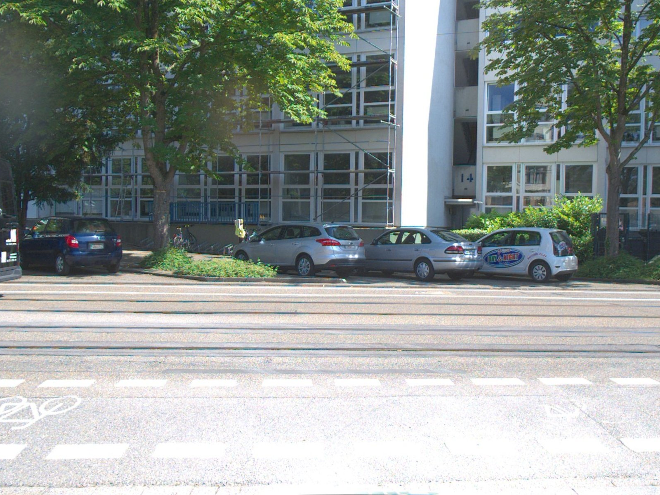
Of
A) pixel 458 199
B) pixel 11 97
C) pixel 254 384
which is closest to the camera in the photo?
pixel 254 384

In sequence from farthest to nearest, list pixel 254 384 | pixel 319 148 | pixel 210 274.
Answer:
pixel 319 148, pixel 210 274, pixel 254 384

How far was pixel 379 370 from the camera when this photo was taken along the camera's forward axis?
7.25 m

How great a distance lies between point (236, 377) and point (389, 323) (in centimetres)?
383

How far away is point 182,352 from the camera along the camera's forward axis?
8007mm

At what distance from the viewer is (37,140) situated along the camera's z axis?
22002mm

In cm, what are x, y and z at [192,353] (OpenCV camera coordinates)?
(-163, 120, 797)

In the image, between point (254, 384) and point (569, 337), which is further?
point (569, 337)

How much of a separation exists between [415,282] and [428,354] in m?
10.1

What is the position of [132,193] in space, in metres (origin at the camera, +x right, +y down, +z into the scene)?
(-9.26, -2.43, 31.57)

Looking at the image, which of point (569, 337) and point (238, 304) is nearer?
point (569, 337)

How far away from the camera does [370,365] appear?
24.2 feet

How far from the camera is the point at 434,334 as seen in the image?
9.26m

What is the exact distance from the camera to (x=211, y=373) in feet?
23.0

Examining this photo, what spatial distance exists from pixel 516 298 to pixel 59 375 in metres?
9.77

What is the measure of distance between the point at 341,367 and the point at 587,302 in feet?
26.7

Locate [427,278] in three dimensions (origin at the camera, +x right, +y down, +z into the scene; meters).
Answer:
(2.68, 0.81, 18.13)

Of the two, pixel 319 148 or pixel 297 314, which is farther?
pixel 319 148

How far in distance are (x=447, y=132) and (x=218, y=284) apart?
62.4 feet

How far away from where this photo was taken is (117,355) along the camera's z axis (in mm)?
7748

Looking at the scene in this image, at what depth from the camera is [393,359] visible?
7.68 m

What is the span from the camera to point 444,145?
3176cm

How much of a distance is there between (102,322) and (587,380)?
6.90 m
